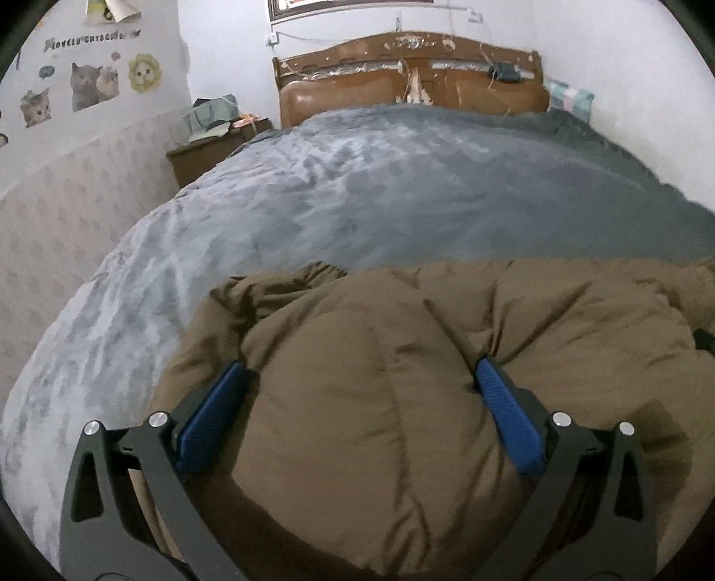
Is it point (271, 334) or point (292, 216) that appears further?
point (292, 216)

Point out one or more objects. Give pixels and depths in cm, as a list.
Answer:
- puffy brown coat (402, 357): 11.3 cm

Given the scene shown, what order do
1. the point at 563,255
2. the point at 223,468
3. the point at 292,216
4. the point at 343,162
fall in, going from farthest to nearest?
the point at 343,162
the point at 292,216
the point at 563,255
the point at 223,468

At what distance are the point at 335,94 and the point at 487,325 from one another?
1754 mm

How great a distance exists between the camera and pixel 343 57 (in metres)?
1.313

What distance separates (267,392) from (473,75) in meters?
1.930

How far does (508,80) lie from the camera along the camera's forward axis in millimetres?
1178

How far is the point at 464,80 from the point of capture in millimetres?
1258

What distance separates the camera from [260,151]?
897 mm

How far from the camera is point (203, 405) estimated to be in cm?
7.8

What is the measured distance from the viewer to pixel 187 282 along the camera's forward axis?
268 millimetres

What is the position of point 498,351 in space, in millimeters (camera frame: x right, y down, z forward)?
(69, 32, 121)

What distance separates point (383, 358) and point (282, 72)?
200.3cm

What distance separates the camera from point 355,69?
1.361 meters

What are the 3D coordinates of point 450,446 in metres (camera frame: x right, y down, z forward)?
(0.032, 0.056, 0.081)

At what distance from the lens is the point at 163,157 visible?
1285 mm

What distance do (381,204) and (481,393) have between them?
32.7 centimetres

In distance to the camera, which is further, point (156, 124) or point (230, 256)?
point (156, 124)
